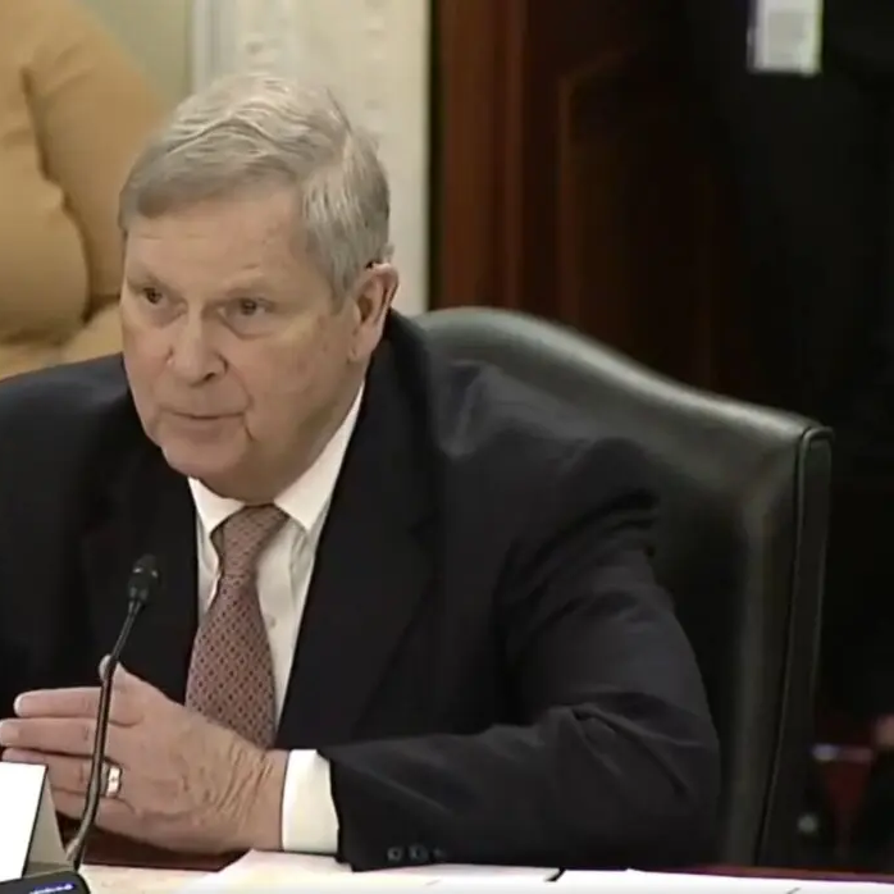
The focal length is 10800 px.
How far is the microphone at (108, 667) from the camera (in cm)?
645.4
